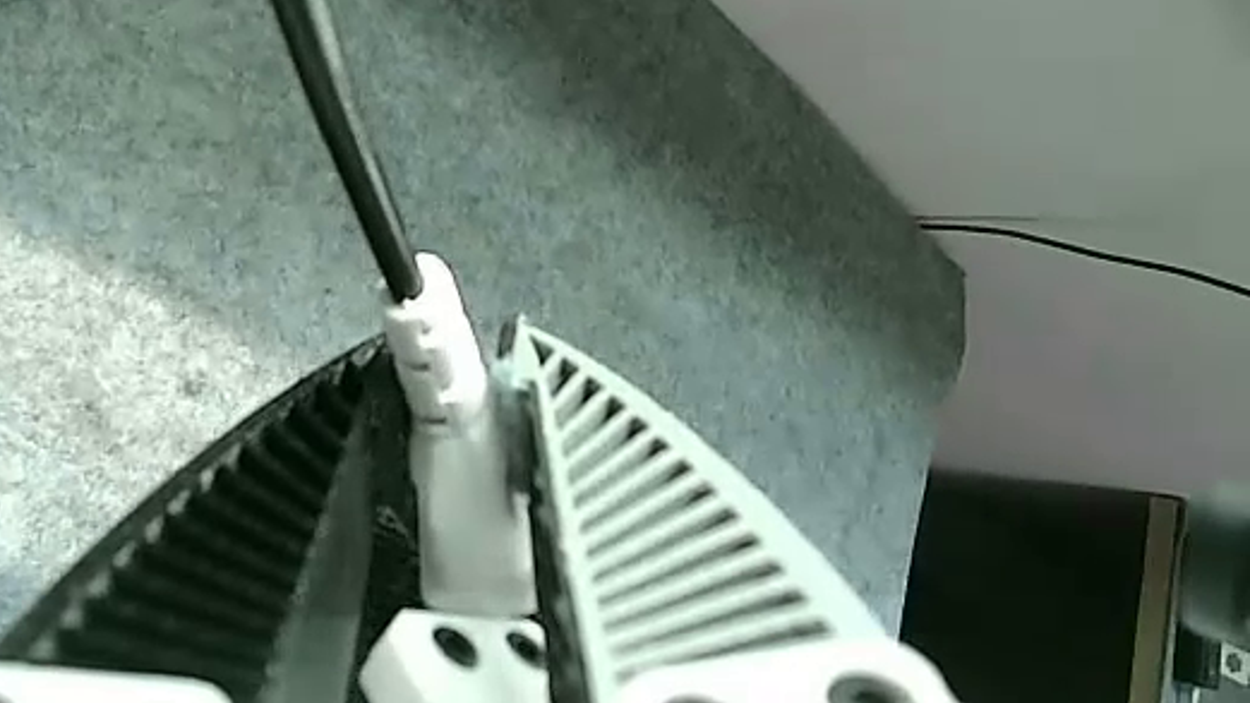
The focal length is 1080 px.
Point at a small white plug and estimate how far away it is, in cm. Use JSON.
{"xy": [473, 521], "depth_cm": 12.6}
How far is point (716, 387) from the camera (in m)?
0.52
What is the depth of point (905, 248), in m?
0.65
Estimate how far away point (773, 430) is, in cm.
54.6
